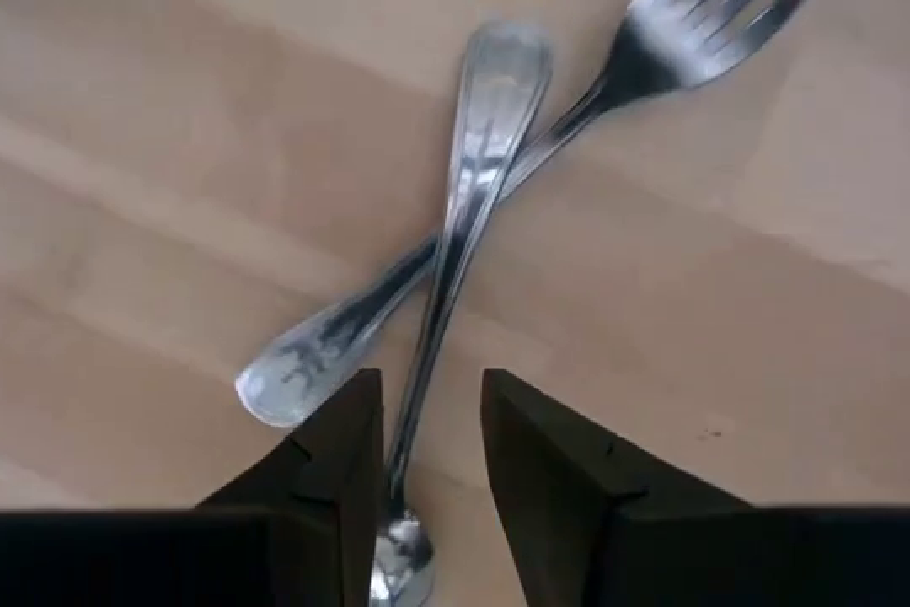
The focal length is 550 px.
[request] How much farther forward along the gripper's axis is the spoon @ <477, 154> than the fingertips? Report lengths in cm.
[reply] 5.6 centimeters
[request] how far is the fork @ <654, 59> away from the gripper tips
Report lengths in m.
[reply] 0.099 meters
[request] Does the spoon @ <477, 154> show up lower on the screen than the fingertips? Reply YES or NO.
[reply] NO
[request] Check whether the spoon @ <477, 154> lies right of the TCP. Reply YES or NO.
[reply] YES
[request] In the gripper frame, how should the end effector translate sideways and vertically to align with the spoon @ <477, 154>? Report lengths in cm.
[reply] right by 1.4 centimeters, then up by 4.2 centimeters
